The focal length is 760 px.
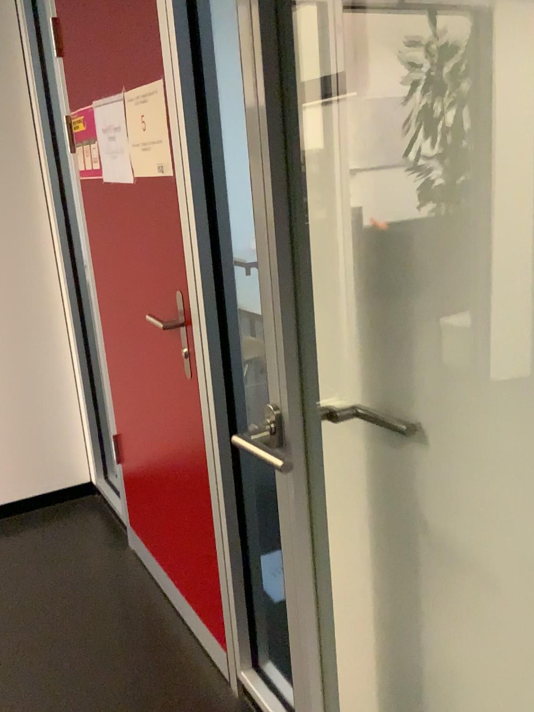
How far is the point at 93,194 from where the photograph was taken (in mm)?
2417

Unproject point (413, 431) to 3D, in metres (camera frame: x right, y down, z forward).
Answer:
(0.21, 0.11, 1.10)

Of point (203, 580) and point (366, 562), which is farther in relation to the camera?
point (203, 580)

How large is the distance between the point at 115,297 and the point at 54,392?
1028mm

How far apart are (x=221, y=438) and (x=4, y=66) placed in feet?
6.40

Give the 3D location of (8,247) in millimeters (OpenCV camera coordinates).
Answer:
(-1052, -442, 3063)

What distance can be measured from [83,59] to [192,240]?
0.83m

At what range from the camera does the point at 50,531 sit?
124 inches

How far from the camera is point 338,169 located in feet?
3.80

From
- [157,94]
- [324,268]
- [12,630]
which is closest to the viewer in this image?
[324,268]

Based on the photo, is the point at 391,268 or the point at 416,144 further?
the point at 391,268

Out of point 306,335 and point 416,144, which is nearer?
point 416,144

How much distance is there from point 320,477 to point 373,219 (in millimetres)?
387

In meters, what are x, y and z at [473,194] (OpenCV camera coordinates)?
(0.24, -0.19, 0.89)

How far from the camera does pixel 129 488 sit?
2.58 metres

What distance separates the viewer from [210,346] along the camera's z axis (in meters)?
1.77

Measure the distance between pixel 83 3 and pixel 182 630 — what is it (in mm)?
1902

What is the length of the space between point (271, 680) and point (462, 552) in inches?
43.3

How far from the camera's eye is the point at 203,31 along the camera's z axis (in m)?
1.66

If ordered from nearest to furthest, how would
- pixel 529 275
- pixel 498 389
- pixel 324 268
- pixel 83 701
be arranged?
pixel 529 275 < pixel 498 389 < pixel 324 268 < pixel 83 701

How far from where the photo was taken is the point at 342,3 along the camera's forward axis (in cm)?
105

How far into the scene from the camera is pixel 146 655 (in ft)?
7.46

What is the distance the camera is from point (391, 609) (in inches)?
49.0
